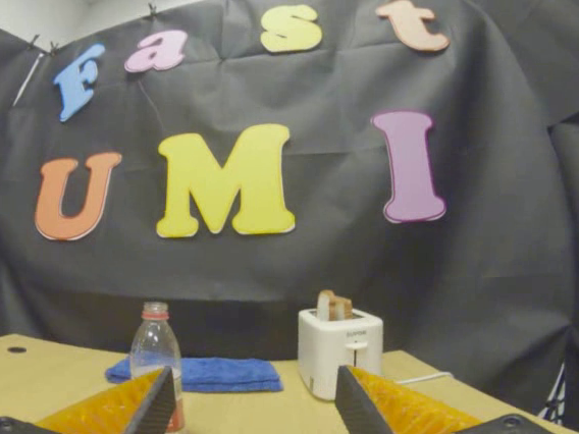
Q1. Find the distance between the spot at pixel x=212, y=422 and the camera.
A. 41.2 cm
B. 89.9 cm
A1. A

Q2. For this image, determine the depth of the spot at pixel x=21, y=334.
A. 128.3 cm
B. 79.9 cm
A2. B

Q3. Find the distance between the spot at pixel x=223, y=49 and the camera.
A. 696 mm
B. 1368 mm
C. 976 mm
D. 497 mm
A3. C

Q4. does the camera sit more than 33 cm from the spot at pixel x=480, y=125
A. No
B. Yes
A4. B

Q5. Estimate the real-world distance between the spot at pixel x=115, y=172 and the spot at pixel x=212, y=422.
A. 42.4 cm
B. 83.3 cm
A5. B

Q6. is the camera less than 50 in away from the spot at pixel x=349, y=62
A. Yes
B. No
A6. A

